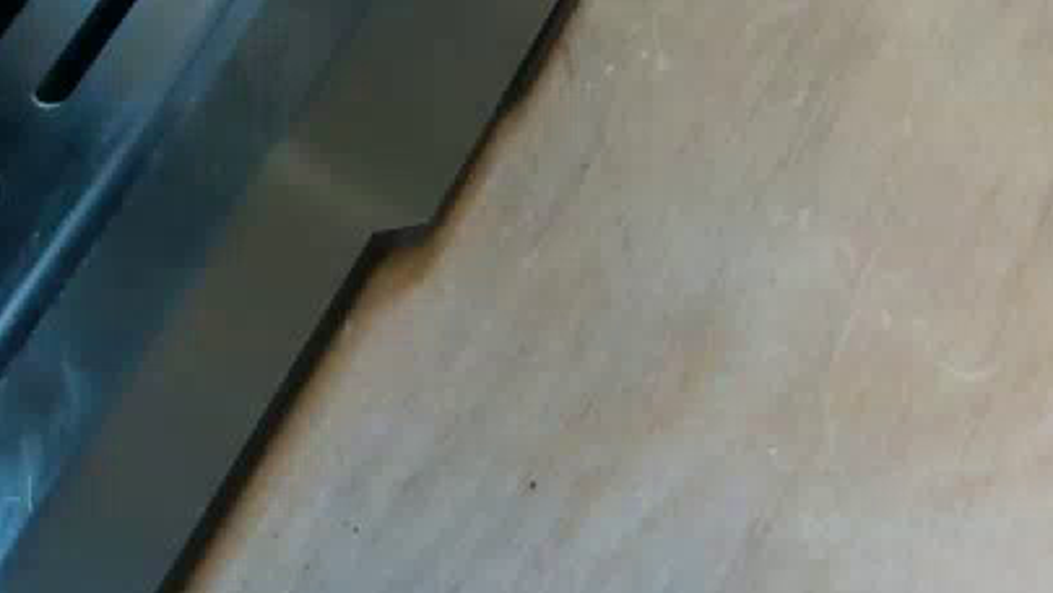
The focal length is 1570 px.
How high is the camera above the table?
21.6cm.

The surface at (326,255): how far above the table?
3.2cm.

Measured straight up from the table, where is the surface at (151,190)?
5.6cm.

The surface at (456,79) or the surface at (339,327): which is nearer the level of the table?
The surface at (339,327).

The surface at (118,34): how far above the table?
5.7cm.

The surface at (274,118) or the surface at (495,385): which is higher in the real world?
The surface at (274,118).

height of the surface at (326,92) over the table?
4.9cm.

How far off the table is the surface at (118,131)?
5.7cm.

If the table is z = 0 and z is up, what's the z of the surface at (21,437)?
5.4cm.

